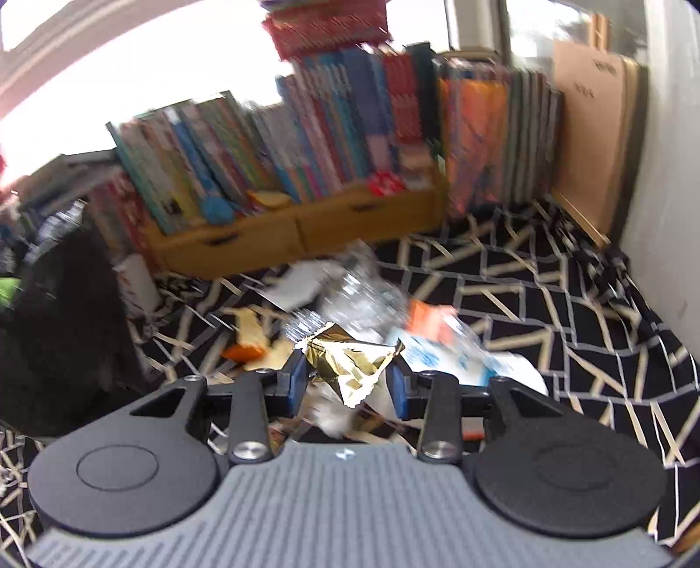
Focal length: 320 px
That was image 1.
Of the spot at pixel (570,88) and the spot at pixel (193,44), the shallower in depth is the spot at pixel (570,88).
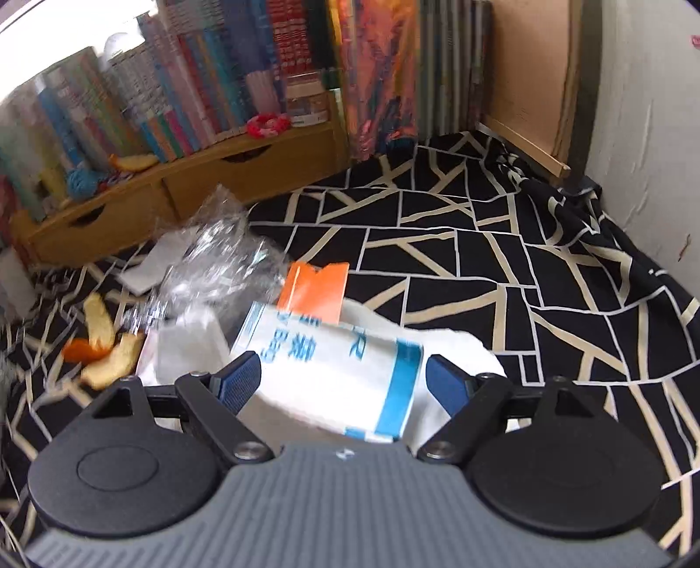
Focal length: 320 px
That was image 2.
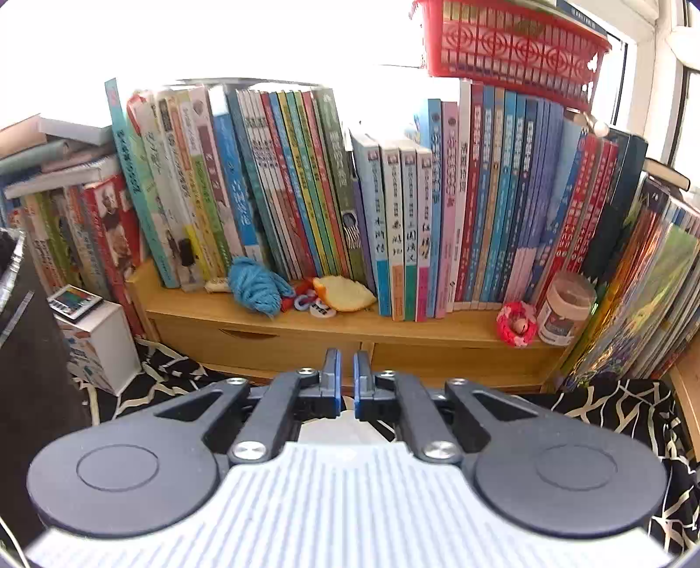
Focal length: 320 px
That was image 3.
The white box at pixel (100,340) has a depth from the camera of 27 cm.
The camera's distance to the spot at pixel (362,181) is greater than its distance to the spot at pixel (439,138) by 5 cm.
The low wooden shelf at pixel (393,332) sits 31 cm from the camera.
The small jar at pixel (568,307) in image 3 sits 27 cm from the camera.
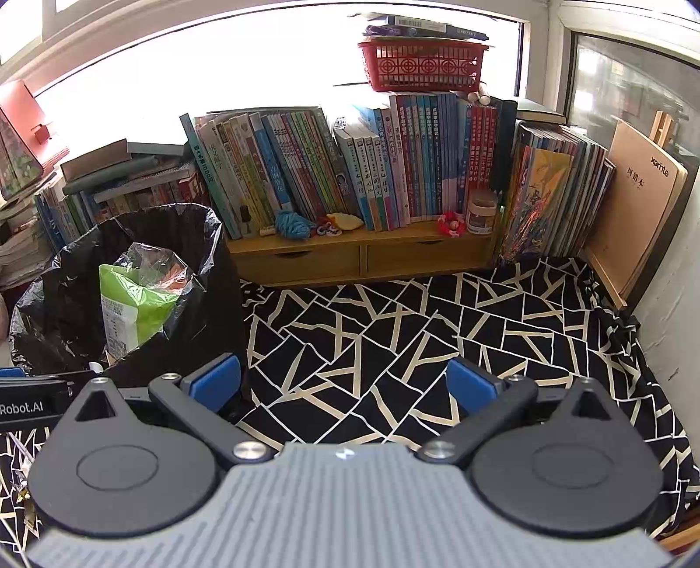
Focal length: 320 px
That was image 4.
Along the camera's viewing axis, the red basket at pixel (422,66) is 42 cm out.
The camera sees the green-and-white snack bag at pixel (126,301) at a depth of 28 cm.
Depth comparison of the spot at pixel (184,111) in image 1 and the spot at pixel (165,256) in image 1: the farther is the spot at pixel (165,256) in image 1.
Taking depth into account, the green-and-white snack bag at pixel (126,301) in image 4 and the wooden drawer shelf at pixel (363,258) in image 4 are 39 cm apart.
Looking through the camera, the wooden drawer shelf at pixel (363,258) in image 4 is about 56 cm away.
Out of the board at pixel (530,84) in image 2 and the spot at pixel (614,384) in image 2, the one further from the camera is the board at pixel (530,84) in image 2.
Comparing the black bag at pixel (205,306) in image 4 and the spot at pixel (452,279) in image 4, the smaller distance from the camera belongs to the black bag at pixel (205,306) in image 4.
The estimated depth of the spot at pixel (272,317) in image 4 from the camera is 52 cm.
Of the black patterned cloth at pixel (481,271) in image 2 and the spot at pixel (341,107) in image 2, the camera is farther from the spot at pixel (341,107) in image 2.
